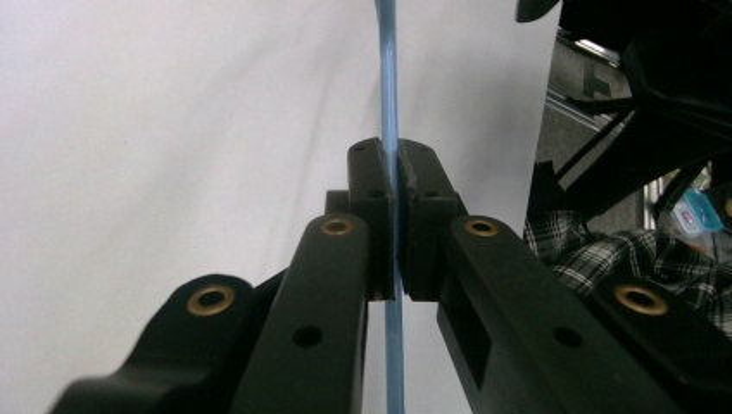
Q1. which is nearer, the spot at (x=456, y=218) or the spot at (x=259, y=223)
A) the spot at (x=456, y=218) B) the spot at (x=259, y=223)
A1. A) the spot at (x=456, y=218)

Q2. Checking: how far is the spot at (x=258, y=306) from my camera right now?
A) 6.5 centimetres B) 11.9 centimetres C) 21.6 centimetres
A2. A) 6.5 centimetres

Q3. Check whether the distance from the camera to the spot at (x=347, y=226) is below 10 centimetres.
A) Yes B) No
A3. A) Yes

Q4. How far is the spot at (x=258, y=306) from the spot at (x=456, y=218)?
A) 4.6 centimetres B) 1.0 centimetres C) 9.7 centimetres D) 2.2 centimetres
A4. A) 4.6 centimetres

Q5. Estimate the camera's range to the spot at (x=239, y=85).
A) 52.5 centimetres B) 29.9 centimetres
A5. B) 29.9 centimetres

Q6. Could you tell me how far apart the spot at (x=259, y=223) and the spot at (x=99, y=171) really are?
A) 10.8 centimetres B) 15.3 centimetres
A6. A) 10.8 centimetres

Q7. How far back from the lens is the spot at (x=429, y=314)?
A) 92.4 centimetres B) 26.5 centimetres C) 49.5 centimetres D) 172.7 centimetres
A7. B) 26.5 centimetres

